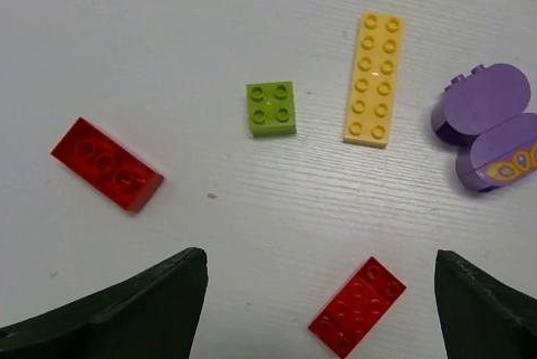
Could a parallel gripper set to 61 millimeters close around the small green brick at (271, 107)? yep
I'm about to grab the long yellow brick at (374, 78). How wide is it? 31 millimeters
Ignore everything else; how wide is the red brick at (357, 306)? 32 millimeters
